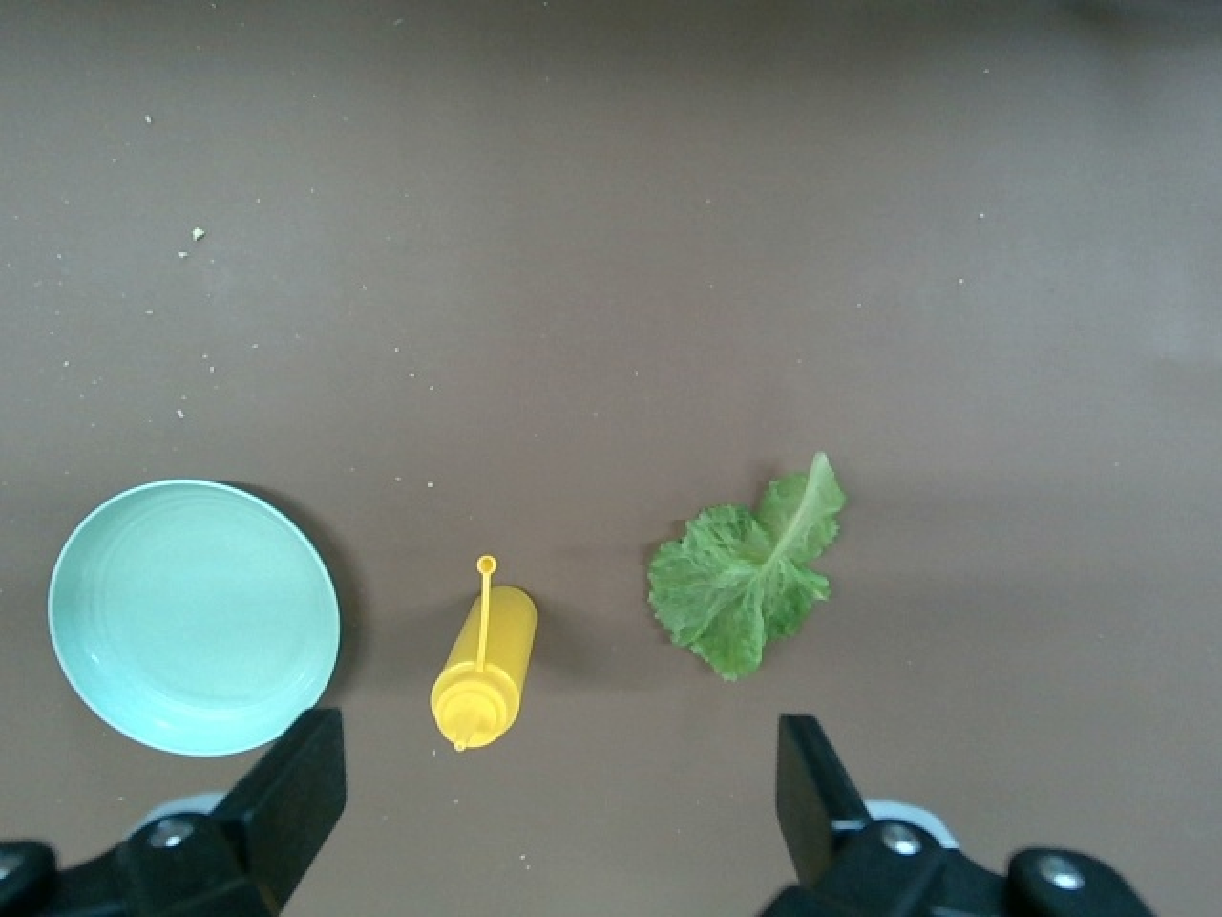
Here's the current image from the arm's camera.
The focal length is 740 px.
Operator: Checking: how far is the green lettuce leaf from my camera right now?
[A] 52.0 centimetres
[B] 32.1 centimetres
Robot: [A] 52.0 centimetres
Operator: Between the yellow squeeze bottle at pixel (478, 688) and the mint-green plate at pixel (193, 602), how far is it?
[A] 93.1 centimetres
[B] 50.0 centimetres
[C] 14.4 centimetres
[D] 26.8 centimetres
Robot: [D] 26.8 centimetres
Operator: How wide does the mint-green plate measure?
[A] 9.0 centimetres
[B] 19.7 centimetres
Robot: [B] 19.7 centimetres
Operator: distance from camera to the yellow squeeze bottle?
[A] 17.3 centimetres
[B] 38.6 centimetres
[C] 11.6 centimetres
[D] 25.9 centimetres
Robot: [B] 38.6 centimetres
Operator: If I'm looking through this camera, how far away is the mint-green plate?
[A] 52.4 centimetres
[B] 13.0 centimetres
[C] 6.5 centimetres
[D] 26.1 centimetres
Robot: [A] 52.4 centimetres
